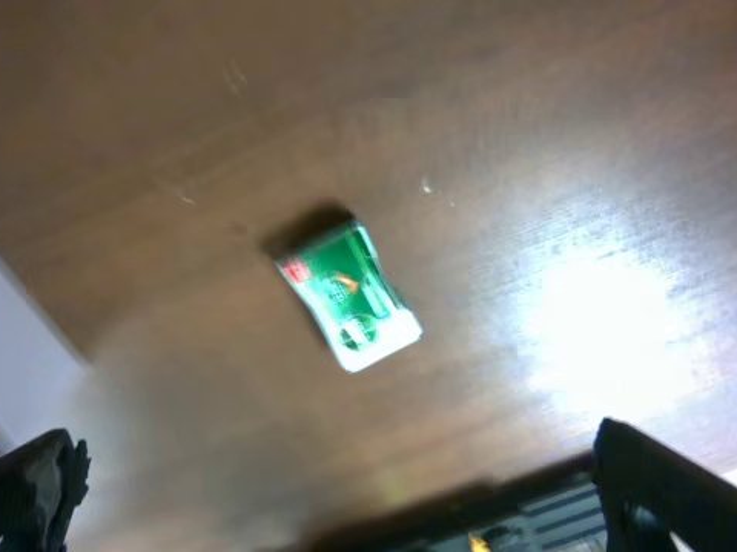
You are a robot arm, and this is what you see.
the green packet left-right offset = right 8 mm
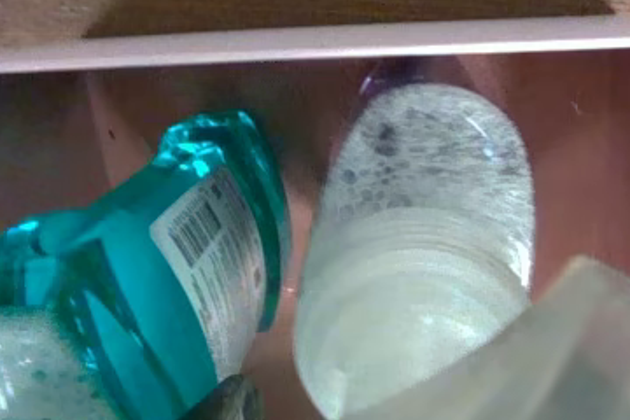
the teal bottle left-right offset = left 49 mm
